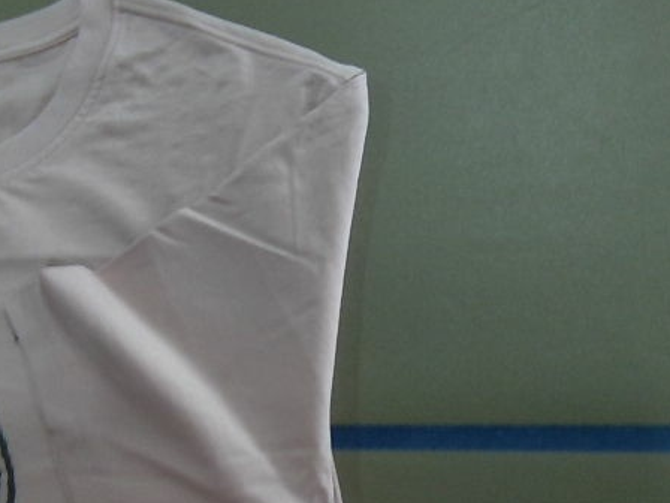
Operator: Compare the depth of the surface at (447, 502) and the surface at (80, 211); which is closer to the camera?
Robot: the surface at (447, 502)
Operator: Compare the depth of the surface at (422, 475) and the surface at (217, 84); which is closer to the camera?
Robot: the surface at (422, 475)
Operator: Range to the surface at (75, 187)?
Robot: about 323 millimeters
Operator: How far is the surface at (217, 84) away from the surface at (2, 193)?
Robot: about 116 millimeters
